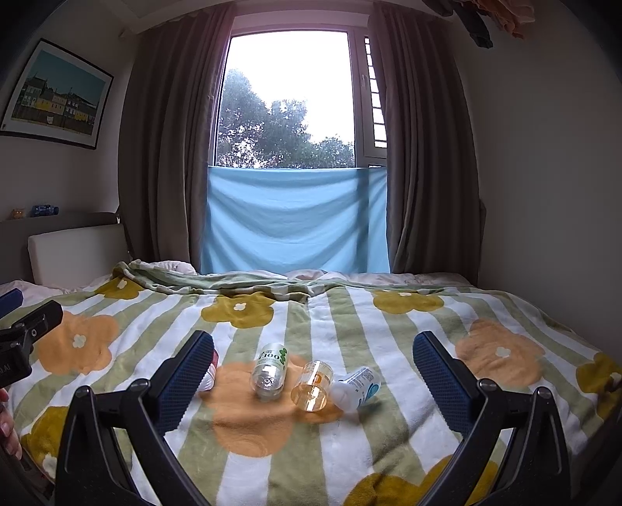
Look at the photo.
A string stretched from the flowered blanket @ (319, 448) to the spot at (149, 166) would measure 1.424 meters.
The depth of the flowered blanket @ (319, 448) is 0.271 meters.
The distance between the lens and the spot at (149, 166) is 1.010 meters.
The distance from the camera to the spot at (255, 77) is 1.138 meters.
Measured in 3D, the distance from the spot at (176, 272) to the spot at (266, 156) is 0.828 meters.
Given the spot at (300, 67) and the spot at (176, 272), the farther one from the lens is the spot at (300, 67).
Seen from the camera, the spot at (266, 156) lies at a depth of 1.278 meters.
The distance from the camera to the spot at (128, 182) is 1.013 meters.
